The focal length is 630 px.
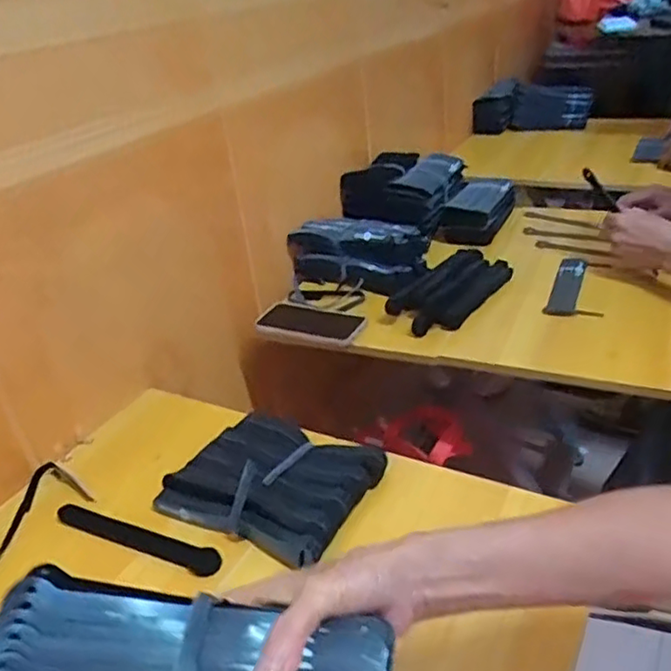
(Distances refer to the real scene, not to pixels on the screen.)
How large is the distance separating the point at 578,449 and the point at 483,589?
1.11 metres

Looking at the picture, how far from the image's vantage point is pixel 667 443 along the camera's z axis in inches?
52.85

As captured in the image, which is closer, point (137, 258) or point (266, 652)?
point (266, 652)

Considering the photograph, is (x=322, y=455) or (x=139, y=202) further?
(x=139, y=202)

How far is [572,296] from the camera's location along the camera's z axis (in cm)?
107.3

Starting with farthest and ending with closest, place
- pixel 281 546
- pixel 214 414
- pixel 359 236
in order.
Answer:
pixel 359 236 > pixel 214 414 > pixel 281 546

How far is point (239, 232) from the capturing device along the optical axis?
3.312 feet

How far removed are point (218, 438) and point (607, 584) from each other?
46.2 centimetres

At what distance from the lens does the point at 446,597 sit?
37.4 cm

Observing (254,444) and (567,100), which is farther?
(567,100)

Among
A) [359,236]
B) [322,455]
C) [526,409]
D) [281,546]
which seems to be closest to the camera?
[281,546]

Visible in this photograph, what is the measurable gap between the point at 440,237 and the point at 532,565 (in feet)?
3.02

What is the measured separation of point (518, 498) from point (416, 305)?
0.42 metres

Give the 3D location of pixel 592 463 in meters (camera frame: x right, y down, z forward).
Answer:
(0.565, 0.281, 1.388)

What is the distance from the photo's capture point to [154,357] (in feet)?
3.03

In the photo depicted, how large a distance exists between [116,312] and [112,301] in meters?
0.01

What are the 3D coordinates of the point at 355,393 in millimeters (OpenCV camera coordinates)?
(50, 140, 1524)

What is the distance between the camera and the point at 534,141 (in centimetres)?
185.4

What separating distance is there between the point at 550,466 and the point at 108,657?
4.119ft

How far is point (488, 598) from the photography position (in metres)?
0.38

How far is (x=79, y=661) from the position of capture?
317 mm

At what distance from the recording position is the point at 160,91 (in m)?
0.86

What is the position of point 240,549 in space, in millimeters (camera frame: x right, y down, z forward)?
(-92, 208, 613)
